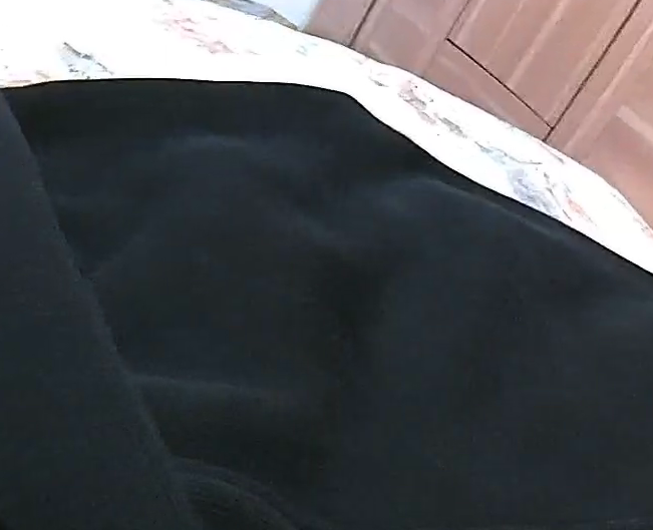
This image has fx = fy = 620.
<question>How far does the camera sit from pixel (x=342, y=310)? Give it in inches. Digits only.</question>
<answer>7.4</answer>
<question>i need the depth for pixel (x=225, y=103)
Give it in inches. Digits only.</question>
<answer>10.0</answer>
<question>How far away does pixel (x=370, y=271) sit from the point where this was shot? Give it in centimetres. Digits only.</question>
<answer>20.9</answer>
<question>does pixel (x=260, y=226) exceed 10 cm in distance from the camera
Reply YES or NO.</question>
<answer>YES.</answer>
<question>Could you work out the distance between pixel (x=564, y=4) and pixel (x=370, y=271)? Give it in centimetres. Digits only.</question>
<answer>86.6</answer>
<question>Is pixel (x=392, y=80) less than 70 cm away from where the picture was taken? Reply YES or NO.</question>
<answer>YES.</answer>
